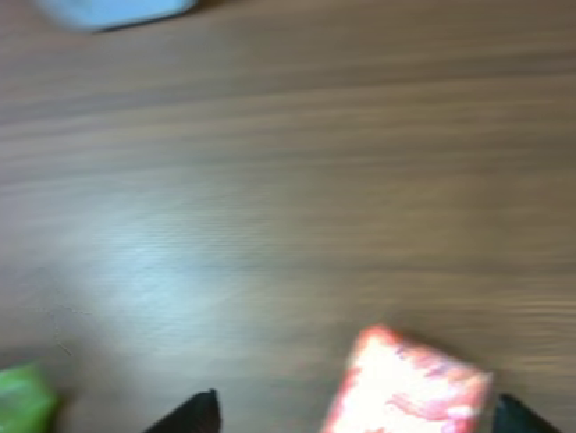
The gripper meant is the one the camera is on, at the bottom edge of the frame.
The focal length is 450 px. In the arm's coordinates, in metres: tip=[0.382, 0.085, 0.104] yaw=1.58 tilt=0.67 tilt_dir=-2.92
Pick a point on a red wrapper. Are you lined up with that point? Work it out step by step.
Red wrapper: at (397, 430)
Going straight down, the gripper lands at: (392, 387)
Error right in the image ≈ 0.002 m
Error up in the image ≈ -0.016 m
Image right, in the arm's axes = (cos(yaw), sin(yaw)) = (cos(1.58), sin(1.58)) = (-0.009, 1.000)
Image up, in the arm's axes = (-sin(yaw), cos(yaw)) = (-1.000, -0.009)
Move = error right · image right + error up · image up = 0.002 · (-0.009, 1.000) + (-0.016) · (-1.000, -0.009) = (0.016, 0.002) m
New position = tip + move = (0.382, 0.085) + (0.016, 0.002) = (0.398, 0.087) m
Length of the move = √(0.016² + 0.002²) = 0.016 m
Lined up (within 0.02 m)? 0.016 < 0.02, so yes
